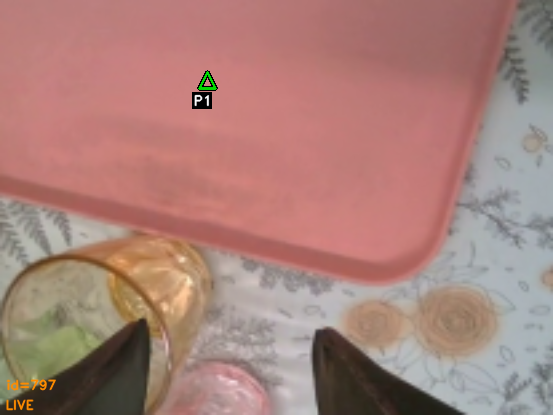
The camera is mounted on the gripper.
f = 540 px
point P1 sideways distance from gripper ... 1.4 cm left
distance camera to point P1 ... 27.1 cm
